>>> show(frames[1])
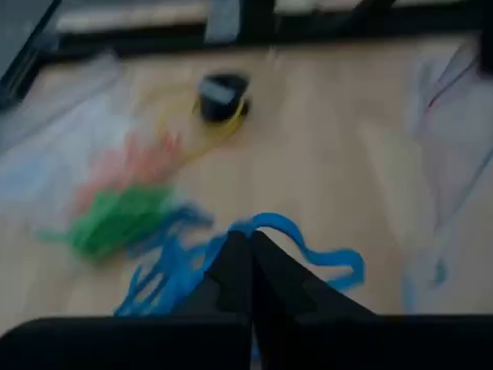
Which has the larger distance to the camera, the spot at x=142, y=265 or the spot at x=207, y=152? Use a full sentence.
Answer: Of the spot at x=142, y=265 and the spot at x=207, y=152, the camera is farther from the spot at x=207, y=152.
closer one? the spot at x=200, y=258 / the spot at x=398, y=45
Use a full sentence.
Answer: Between the spot at x=398, y=45 and the spot at x=200, y=258, the nearer to the camera turns out to be the spot at x=200, y=258.
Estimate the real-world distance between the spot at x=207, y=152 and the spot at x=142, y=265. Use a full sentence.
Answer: The spot at x=207, y=152 and the spot at x=142, y=265 sit about 15.4 centimetres from each other.
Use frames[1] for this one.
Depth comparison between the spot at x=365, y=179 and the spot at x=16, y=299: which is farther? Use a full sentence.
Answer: Of the spot at x=365, y=179 and the spot at x=16, y=299, the more distant from the viewpoint is the spot at x=365, y=179.
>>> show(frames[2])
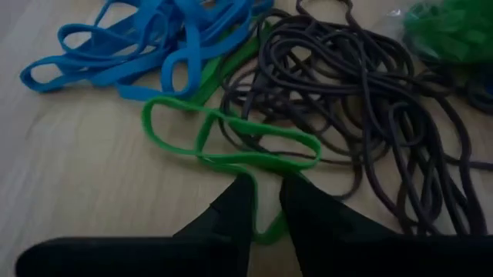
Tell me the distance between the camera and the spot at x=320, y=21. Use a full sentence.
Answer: The spot at x=320, y=21 sits 12.9 centimetres from the camera.
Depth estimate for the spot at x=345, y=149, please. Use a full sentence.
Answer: The camera is separated from the spot at x=345, y=149 by 10.8 centimetres.
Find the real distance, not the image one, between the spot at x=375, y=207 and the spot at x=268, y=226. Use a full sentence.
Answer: The spot at x=268, y=226 lies at a distance from the spot at x=375, y=207 of about 4.4 centimetres.
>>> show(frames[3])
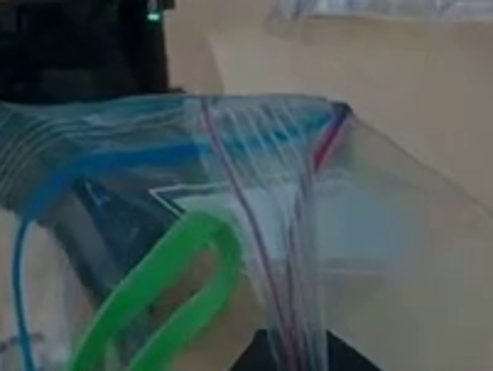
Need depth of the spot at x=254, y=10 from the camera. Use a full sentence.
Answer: The spot at x=254, y=10 lies at roughly 45.0 centimetres from the camera.
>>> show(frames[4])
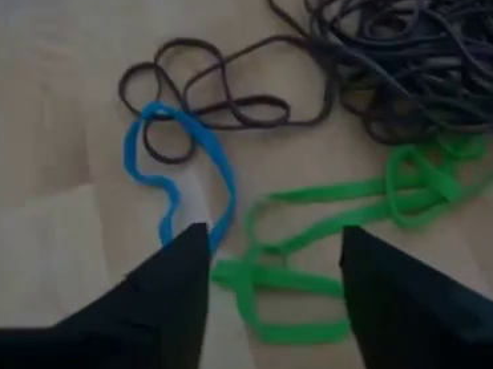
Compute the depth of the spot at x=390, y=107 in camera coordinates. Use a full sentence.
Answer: The spot at x=390, y=107 lies at roughly 17.8 centimetres from the camera.
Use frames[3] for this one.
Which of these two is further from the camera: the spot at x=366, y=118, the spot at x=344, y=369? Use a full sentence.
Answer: Depth comparison of the spot at x=366, y=118 and the spot at x=344, y=369: the farther is the spot at x=366, y=118.
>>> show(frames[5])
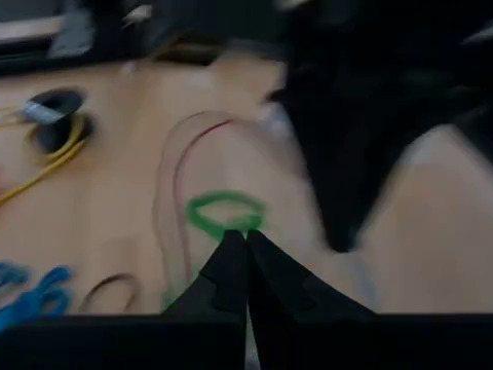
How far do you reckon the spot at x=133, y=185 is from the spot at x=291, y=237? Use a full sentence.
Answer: The spot at x=291, y=237 lies at a distance from the spot at x=133, y=185 of about 15.3 centimetres.
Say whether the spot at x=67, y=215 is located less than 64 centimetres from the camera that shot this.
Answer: Yes.
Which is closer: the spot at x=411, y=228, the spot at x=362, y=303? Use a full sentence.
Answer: Measured from the camera, the closer of the spot at x=411, y=228 and the spot at x=362, y=303 is the spot at x=362, y=303.
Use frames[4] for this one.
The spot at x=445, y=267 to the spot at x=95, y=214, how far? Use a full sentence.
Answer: From the spot at x=445, y=267 to the spot at x=95, y=214 it is 13.3 centimetres.
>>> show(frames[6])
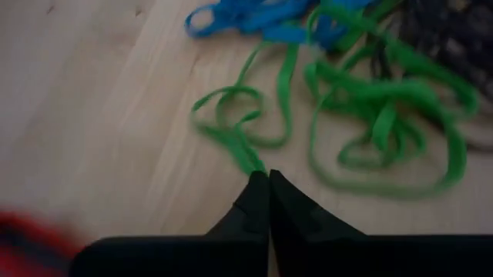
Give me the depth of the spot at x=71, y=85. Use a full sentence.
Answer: From where the picture was taken, the spot at x=71, y=85 is about 14.3 centimetres away.
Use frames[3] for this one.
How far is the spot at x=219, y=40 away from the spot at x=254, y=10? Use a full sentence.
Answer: The straight-line distance between the spot at x=219, y=40 and the spot at x=254, y=10 is 2.7 centimetres.
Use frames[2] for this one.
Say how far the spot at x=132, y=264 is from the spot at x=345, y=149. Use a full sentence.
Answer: The distance separating the spot at x=132, y=264 and the spot at x=345, y=149 is roughly 9.4 centimetres.
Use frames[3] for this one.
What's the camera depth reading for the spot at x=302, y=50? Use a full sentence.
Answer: From where the picture was taken, the spot at x=302, y=50 is about 42.0 centimetres away.
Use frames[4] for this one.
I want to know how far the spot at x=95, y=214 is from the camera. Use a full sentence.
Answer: The spot at x=95, y=214 has a depth from the camera of 17.0 centimetres.
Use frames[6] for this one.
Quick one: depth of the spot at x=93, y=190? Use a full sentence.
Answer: Looking through the camera, the spot at x=93, y=190 is about 11.7 centimetres away.
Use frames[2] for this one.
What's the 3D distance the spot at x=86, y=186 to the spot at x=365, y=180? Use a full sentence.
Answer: The 3D distance between the spot at x=86, y=186 and the spot at x=365, y=180 comes to 11.2 centimetres.
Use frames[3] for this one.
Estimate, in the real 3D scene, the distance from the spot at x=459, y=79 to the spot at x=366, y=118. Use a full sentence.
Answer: A string stretched from the spot at x=459, y=79 to the spot at x=366, y=118 would measure 4.7 centimetres.
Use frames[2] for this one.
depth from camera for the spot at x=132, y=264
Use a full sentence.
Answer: The estimated depth of the spot at x=132, y=264 from the camera is 3.6 centimetres.
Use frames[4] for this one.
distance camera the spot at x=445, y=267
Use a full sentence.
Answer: The spot at x=445, y=267 appears at a camera distance of 15.6 centimetres.
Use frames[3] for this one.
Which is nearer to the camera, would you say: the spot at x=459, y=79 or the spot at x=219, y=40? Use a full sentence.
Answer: Comparing the spot at x=459, y=79 and the spot at x=219, y=40, the smaller distance from the camera belongs to the spot at x=459, y=79.
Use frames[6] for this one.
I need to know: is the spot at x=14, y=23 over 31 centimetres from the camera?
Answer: No.
